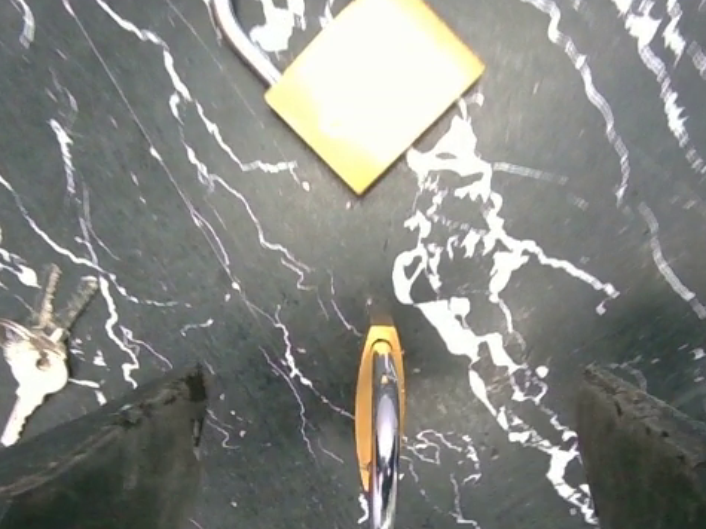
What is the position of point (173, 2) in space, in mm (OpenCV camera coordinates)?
(-68, -99, 254)

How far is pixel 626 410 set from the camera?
4.43 inches

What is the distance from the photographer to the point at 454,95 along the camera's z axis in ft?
0.78

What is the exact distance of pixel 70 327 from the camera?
25.8 centimetres

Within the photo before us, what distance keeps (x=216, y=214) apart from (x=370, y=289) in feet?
0.22

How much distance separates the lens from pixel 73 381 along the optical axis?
10.23 inches

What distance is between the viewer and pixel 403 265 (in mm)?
256

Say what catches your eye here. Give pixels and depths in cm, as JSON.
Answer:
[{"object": "key", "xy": [36, 352], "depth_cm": 25.7}, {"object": "brass padlock", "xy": [376, 82], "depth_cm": 23.8}]

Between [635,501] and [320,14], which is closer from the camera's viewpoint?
[635,501]

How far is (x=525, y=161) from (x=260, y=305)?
11.9 centimetres

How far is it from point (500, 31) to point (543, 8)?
0.02 m

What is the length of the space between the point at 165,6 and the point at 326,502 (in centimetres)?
20.4

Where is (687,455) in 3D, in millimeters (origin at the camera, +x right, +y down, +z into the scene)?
(49, 28, 89)

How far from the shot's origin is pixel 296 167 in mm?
255

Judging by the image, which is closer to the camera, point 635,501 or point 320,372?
point 635,501

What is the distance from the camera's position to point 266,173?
256 millimetres

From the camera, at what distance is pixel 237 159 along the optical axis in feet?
0.84
